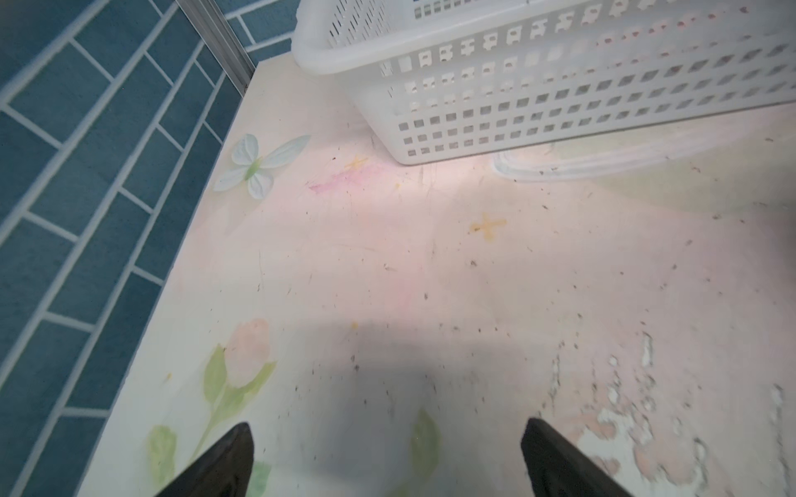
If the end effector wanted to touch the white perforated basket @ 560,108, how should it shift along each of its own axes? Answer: right 114 millimetres, then up 95 millimetres, then forward 141 millimetres
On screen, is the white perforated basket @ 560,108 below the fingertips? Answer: no
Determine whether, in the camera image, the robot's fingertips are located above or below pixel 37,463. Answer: above
